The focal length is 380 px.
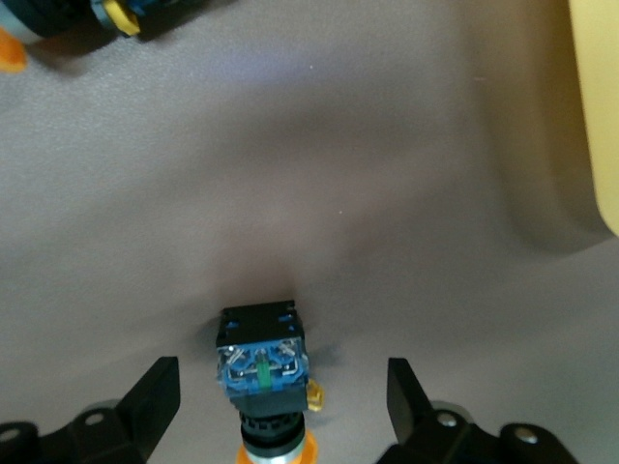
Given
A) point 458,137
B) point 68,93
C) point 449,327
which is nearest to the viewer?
point 68,93

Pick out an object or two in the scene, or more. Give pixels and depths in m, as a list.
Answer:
- yellow button [263,361]: 0.138 m

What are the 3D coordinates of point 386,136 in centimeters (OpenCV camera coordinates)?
(2.9, -3.8, 14.7)

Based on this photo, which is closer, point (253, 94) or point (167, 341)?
point (253, 94)

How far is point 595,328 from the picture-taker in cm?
19.0

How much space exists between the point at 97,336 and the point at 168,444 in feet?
0.225

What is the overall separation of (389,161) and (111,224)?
113 millimetres

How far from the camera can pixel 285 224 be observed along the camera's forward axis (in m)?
0.154

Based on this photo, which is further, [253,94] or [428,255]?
[428,255]

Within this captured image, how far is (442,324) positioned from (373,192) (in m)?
0.076

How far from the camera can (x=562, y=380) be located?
0.201 metres

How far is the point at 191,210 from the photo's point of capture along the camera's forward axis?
148 mm

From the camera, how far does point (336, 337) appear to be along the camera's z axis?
0.575ft

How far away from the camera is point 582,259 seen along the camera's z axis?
0.174 metres

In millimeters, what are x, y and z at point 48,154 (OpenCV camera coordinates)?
(-96, -29, 135)

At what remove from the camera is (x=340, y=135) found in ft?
0.475

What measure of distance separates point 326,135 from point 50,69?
0.098 metres

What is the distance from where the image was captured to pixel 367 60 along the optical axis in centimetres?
13.7
